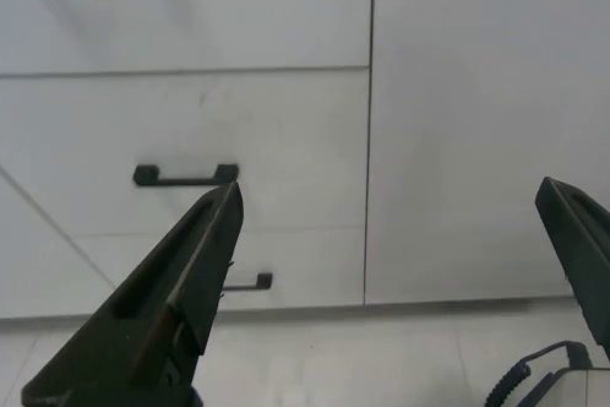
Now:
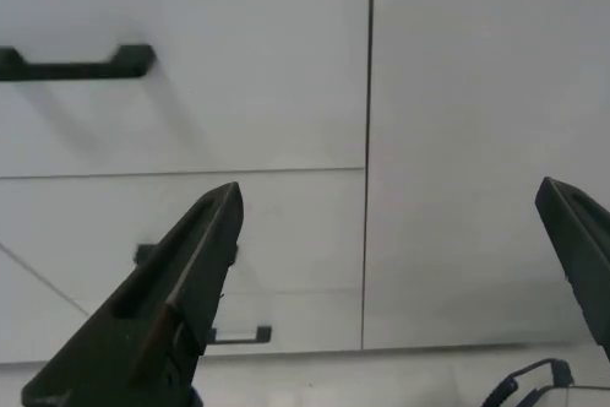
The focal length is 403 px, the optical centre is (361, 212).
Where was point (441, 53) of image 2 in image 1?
out of view
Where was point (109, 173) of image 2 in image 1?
[111, 75]
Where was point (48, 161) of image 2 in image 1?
[49, 58]
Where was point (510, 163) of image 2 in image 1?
[516, 66]
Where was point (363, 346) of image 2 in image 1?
[365, 300]
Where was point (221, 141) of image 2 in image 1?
[223, 34]
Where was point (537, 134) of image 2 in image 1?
[543, 28]
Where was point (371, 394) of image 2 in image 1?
[374, 352]
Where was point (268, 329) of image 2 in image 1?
[269, 276]
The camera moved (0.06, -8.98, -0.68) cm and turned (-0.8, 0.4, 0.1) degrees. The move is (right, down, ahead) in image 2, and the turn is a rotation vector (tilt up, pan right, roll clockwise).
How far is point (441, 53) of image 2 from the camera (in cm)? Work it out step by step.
In image 1: out of view, so can't triangulate
Estimated depth ≈ 26.8 cm
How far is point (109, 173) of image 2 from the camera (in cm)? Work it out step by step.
In image 1: (111, 75)
Lens distortion: small
With the camera's turn undone = (111, 75) rotated by (0.8, -0.4, -0.1) degrees = (106, 69)
Shift in y = 69 − 173 = -104 px
Pixels from centre = 69 − 212 = -143 px
Depth = (focal length × move down − pixels from centre × move ahead) ÷ shift = (403 × (-8.98) − (-143) × (-0.68)) ÷ (-104) = (-3618.94 − 97.24) ÷ (-104) = -3716.18 ÷ (-104) = 35.7 cm
